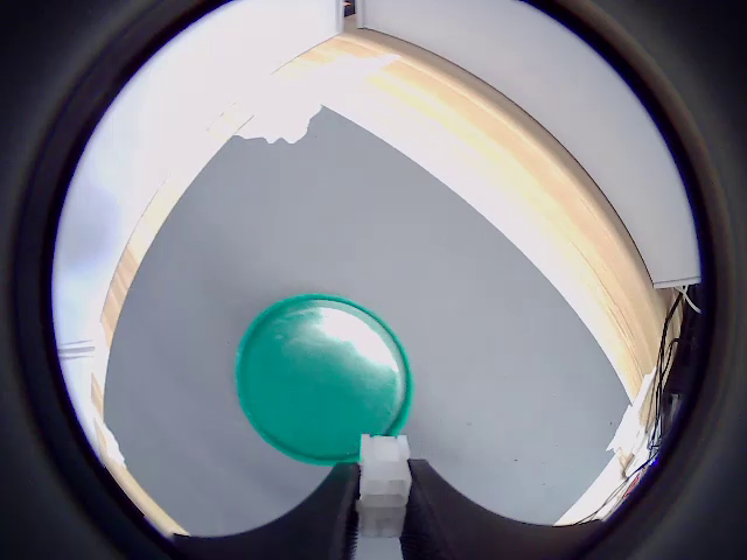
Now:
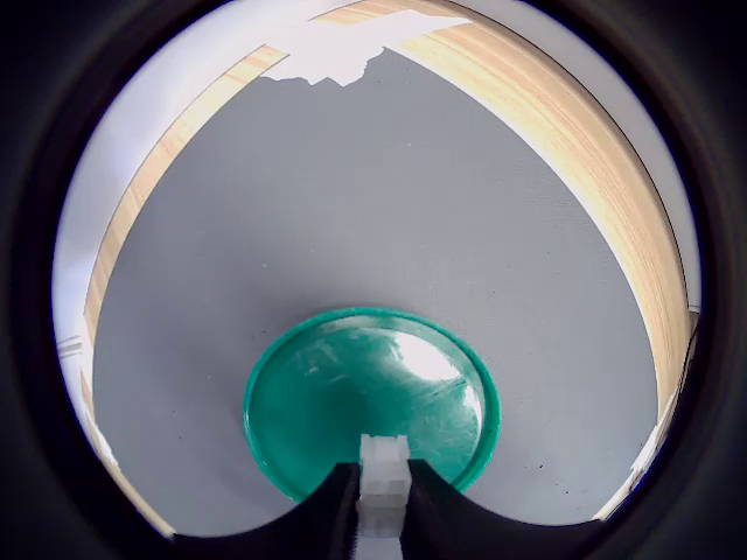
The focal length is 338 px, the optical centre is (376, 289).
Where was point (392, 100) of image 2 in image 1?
[327, 153]
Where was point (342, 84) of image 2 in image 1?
[291, 142]
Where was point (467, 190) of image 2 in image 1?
[378, 215]
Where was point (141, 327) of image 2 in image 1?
[156, 328]
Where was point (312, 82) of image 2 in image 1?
[270, 141]
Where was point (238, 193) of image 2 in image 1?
[225, 229]
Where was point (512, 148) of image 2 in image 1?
[418, 177]
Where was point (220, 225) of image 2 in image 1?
[213, 252]
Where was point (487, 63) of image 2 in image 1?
[407, 102]
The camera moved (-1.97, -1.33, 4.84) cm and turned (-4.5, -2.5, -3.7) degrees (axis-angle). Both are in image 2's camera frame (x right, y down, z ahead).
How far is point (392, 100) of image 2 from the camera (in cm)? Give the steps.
Match in image 1: (327, 153)
Lens distortion: too large to triangulate
Depth ≈ 10.2 cm
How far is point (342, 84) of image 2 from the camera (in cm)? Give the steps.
Match in image 1: (291, 142)
Lens distortion: too large to triangulate
Depth ≈ 10.3 cm
